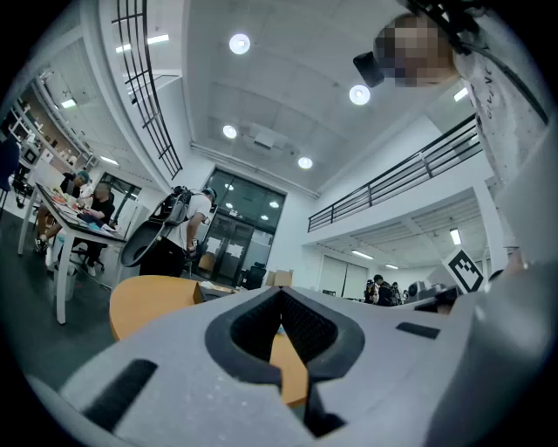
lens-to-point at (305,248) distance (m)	5.61
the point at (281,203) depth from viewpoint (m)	5.98
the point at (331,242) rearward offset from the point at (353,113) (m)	1.83
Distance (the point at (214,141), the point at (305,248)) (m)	6.09
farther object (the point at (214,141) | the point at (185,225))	point at (214,141)
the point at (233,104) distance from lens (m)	3.40
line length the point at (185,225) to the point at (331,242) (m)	4.70
